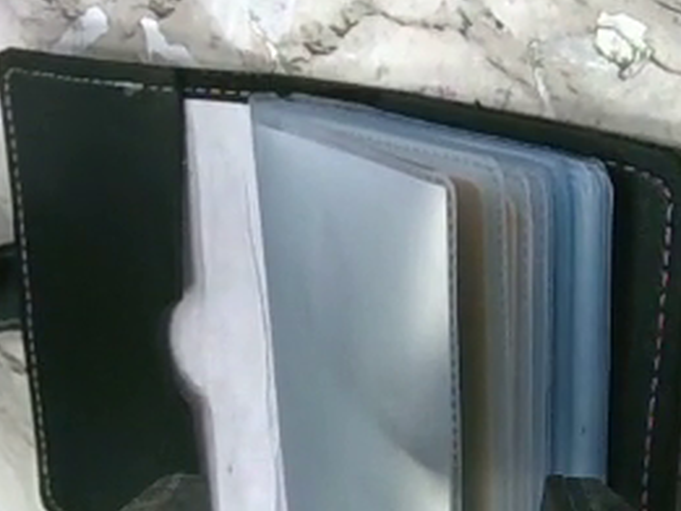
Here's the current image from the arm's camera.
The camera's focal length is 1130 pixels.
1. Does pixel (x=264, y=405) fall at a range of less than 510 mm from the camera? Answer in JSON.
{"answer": true}
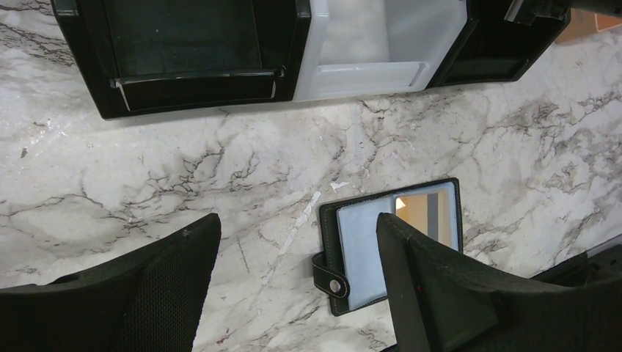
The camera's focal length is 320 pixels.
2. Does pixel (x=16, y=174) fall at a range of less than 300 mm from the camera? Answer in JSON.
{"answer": true}
